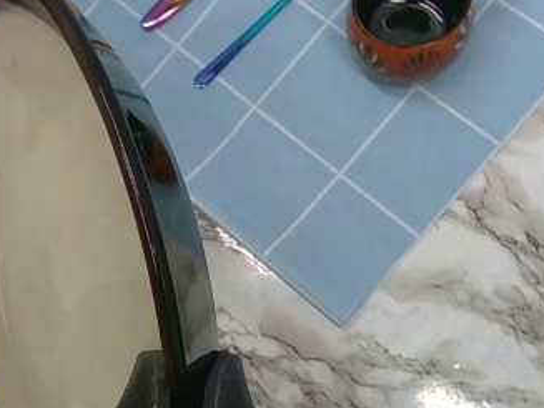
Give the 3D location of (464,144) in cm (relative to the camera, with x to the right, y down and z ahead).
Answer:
(13.2, -4.0, 46.9)

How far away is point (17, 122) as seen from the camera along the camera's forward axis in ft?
0.687

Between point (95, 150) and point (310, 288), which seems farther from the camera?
point (310, 288)

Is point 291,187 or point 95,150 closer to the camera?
point 95,150

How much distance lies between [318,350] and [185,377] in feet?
1.119

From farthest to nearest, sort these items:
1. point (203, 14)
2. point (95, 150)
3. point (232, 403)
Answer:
point (203, 14) → point (95, 150) → point (232, 403)

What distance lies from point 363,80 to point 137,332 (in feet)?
1.170

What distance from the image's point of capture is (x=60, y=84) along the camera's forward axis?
0.180m

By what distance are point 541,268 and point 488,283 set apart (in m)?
0.035

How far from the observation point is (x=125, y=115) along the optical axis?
12.2 cm

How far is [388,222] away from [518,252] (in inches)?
3.43

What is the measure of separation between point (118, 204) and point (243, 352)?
0.998ft

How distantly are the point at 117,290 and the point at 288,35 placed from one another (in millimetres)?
364

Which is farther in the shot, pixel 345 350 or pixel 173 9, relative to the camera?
pixel 173 9

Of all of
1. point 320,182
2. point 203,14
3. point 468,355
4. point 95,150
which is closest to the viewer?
point 95,150

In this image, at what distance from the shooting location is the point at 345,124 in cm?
48.5

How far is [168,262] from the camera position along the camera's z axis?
117mm

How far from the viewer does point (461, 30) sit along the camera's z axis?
1.427 feet

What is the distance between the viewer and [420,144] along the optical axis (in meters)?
0.473

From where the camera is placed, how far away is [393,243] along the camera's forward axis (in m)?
0.458

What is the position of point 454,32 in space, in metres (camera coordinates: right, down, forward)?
(0.112, -0.105, 0.428)

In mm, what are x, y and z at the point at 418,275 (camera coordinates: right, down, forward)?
(99, 49, 451)

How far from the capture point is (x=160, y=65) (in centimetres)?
51.8
